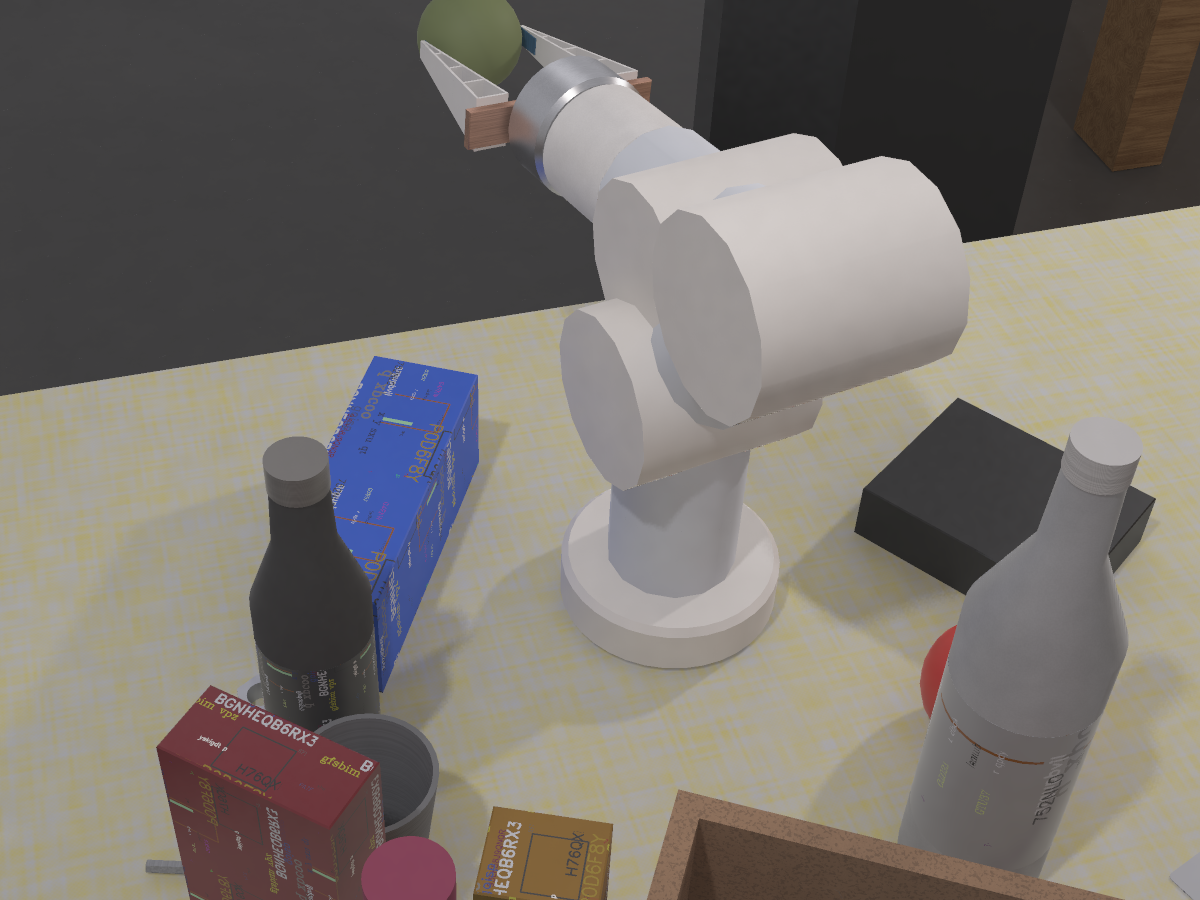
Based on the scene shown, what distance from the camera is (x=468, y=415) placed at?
1058 millimetres

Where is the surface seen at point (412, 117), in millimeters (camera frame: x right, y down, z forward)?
(-305, -541, 2765)

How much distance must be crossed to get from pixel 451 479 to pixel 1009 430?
363 millimetres

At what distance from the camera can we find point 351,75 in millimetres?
2852

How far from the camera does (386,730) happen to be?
33.49 inches

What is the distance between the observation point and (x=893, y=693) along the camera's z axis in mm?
989

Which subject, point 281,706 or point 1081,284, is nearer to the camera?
point 281,706

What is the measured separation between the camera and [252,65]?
9.389 ft

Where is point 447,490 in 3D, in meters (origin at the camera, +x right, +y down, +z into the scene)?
(-0.093, 0.025, 1.039)

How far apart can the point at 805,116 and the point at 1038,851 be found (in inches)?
45.89

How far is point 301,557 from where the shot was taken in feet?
2.627

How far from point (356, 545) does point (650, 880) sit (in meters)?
0.245

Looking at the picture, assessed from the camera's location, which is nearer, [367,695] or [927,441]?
[367,695]

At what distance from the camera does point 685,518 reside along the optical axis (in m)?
0.944

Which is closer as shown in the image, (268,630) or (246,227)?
(268,630)

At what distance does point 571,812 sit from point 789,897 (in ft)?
0.676

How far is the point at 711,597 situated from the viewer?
991mm
